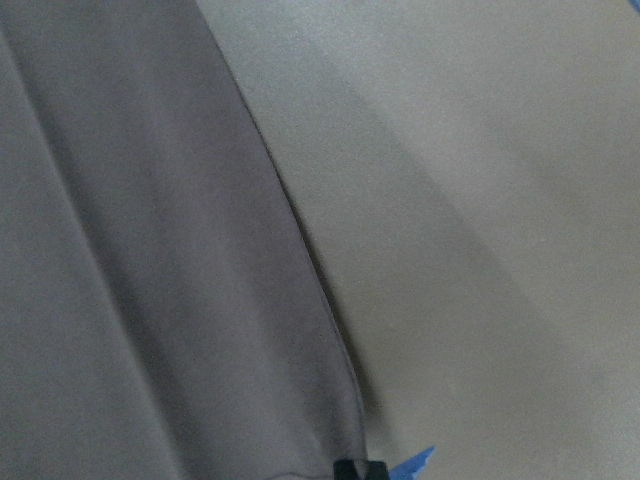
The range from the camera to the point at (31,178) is 25 centimeters.
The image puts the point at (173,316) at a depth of 23 centimeters.
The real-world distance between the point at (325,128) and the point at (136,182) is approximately 10 centimeters.
